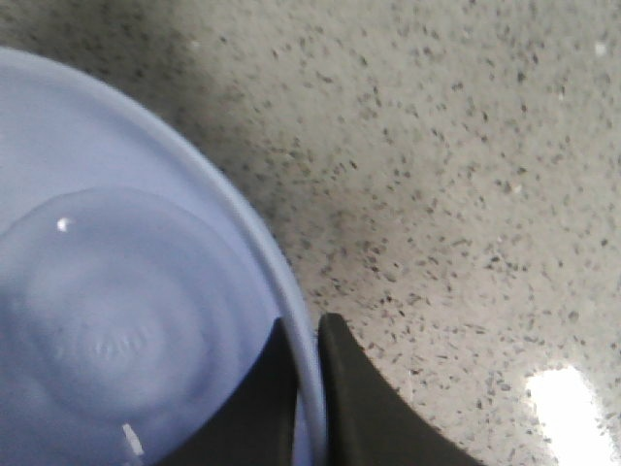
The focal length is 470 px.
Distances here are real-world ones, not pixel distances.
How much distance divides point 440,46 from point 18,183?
136mm

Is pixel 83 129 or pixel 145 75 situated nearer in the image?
pixel 83 129

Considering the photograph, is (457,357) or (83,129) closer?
(83,129)

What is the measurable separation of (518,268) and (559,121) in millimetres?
48

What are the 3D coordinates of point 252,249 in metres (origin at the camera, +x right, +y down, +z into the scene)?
(-0.019, 0.008, 0.148)

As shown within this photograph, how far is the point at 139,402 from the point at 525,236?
13.6 cm

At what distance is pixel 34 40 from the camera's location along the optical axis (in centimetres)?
16.7

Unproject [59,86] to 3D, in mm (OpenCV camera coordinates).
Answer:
(-60, -32, 113)

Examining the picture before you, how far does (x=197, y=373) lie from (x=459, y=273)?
9.1 cm

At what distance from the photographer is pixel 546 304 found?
0.152m

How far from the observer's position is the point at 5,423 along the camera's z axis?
153 mm

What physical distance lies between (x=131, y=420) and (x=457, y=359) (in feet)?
0.355

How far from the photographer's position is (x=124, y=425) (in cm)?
15.7

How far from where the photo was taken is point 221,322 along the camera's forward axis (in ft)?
0.497

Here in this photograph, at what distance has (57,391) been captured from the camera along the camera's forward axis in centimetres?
15.6

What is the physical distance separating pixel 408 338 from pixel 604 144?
0.087 m

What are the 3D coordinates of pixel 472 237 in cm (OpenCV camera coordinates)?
(5.1, 0.5, 15.4)

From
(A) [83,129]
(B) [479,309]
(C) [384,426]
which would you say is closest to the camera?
(C) [384,426]

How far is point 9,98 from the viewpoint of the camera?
4.78 inches

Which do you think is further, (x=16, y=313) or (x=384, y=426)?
(x=16, y=313)

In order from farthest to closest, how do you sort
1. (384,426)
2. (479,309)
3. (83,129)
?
(479,309) → (83,129) → (384,426)

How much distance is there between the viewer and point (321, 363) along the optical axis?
0.318ft

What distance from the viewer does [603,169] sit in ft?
0.493
